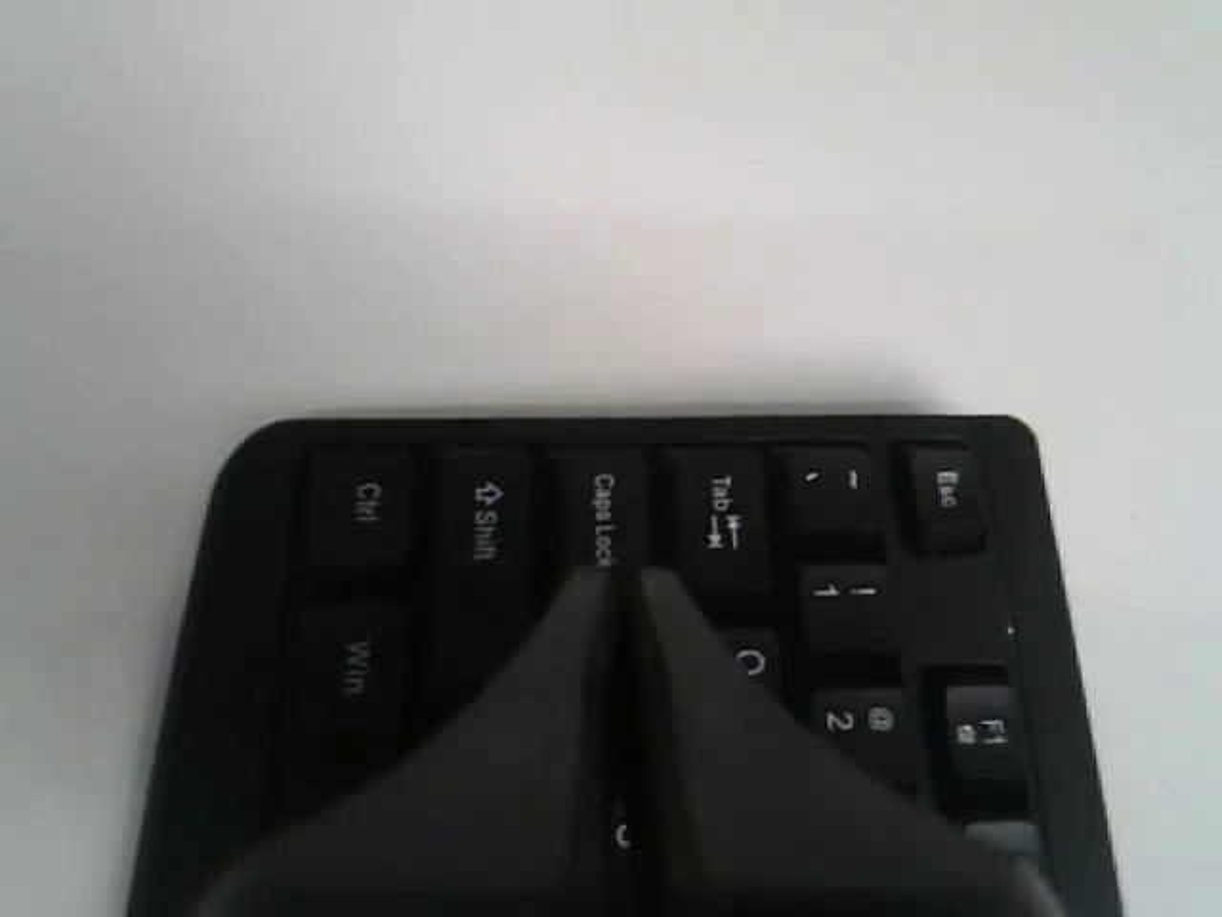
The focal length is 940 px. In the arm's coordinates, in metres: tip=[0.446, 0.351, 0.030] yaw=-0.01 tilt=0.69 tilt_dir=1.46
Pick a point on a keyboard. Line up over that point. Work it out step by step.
Keyboard: at (867, 558)
Where the gripper would land: (593, 698)
Error right in the image ≈ 0.043 m
Error up in the image ≈ 0.022 m
Image right, in the arm's axes = (cos(yaw), sin(yaw)) = (cos(-0.01), sin(-0.01)) = (1.000, -0.010)
Image up, in the arm's axes = (-sin(yaw), cos(yaw)) = (0.010, 1.000)
Move = error right × image right + error up × image up = 0.043 × (1.000, -0.010) + 0.022 × (0.010, 1.000) = (0.043, 0.022) m
Target = tip + move = (0.446, 0.351) + (0.043, 0.022) = (0.489, 0.373) m
Length of the move = √(0.043² + 0.022²) = 0.048 m
Already lined up (within 0.02 m)? 0.048 ≥ 0.02, so no
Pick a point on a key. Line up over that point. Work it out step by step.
Key: at (358, 495)
Where the gripper would land: (593, 698)
Error right in the image ≈ -0.039 m
Error up in the image ≈ 0.030 m
Image right, in the arm's axes = (cos(yaw), sin(yaw)) = (cos(-0.01), sin(-0.01)) = (1.000, -0.010)
Image up, in the arm's axes = (-sin(yaw), cos(yaw)) = (0.010, 1.000)
Move = error right × image right + error up × image up = -0.039 × (1.000, -0.010) + 0.030 × (0.010, 1.000) = (-0.039, 0.030) m
Target = tip + move = (0.446, 0.351) + (-0.039, 0.030) = (0.407, 0.381) m
Length of the move = √((-0.039)² + 0.030²) = 0.049 m
Already lined up (within 0.02 m)? 0.049 ≥ 0.02, so no
